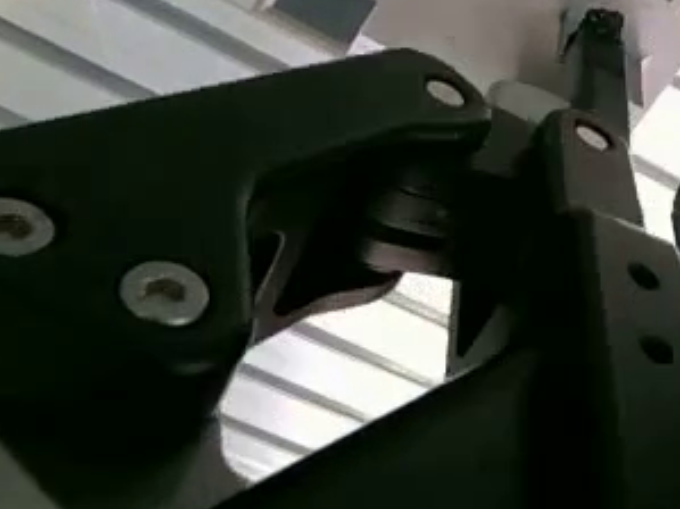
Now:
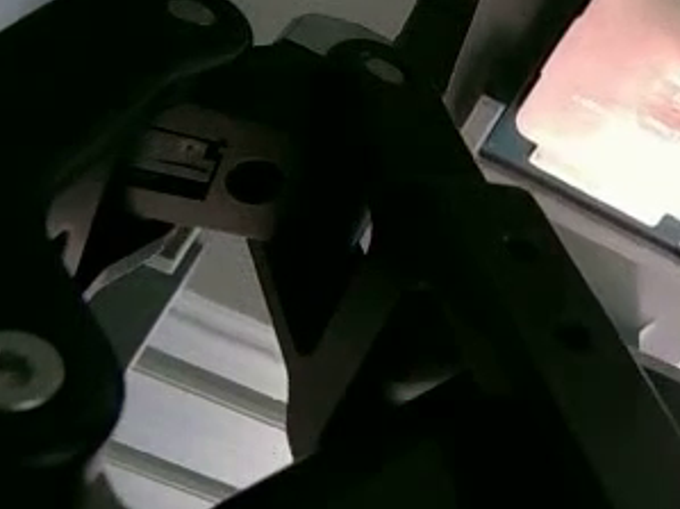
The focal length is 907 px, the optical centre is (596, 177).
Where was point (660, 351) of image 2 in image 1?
[653, 77]
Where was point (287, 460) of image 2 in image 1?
hidden
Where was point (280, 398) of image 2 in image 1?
hidden
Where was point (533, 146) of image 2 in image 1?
out of view
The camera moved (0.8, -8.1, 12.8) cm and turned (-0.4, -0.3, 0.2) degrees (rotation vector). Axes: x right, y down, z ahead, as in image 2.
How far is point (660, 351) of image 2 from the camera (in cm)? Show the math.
Same point in image 1: (653, 77)
Lens distortion: small
Corrected for the turn = (653, 77) rotated by (0.4, 0.3, -0.2) degrees = (657, 70)
Parallax in y = 70 - 351 = -281 px
Pixels from centre = 70 - 177 = -107 px
Depth = (focal length × move down - pixels from centre × move ahead) / parallax = (907 × (-8.1) - (-107) × 12.8) / (-281) = (-7346.7 - (-1369.6)) / (-281) = -5977.1 / (-281) = 21.3 cm
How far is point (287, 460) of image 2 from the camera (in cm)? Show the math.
Same point in image 1: hidden, so can't triangulate
Depth ≈ 24.5 cm
